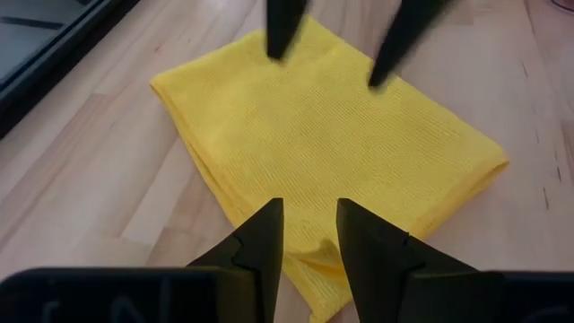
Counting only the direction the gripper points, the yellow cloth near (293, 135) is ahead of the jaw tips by three inches.
